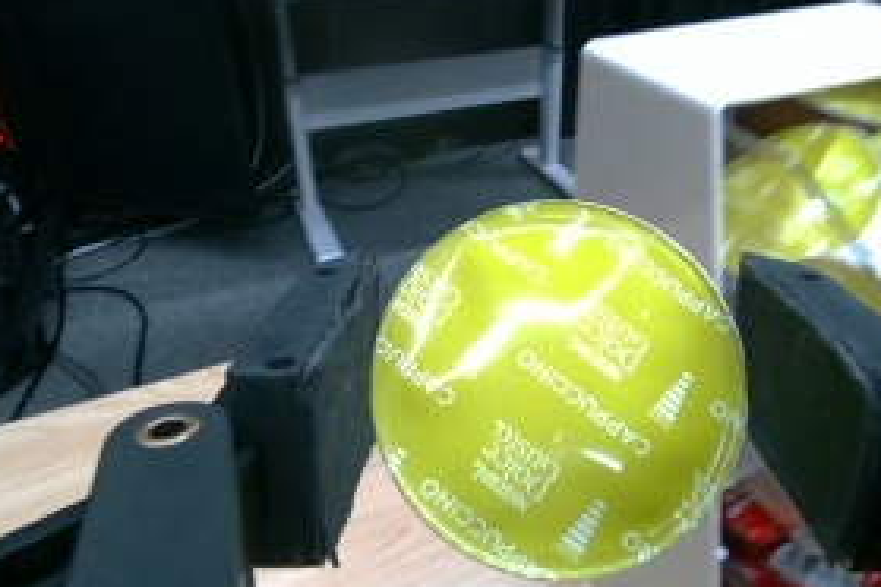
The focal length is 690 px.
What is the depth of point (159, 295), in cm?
157.7
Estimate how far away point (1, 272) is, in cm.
136.0
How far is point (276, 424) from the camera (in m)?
0.069
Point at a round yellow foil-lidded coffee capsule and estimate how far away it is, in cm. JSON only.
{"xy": [560, 358], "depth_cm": 8.3}
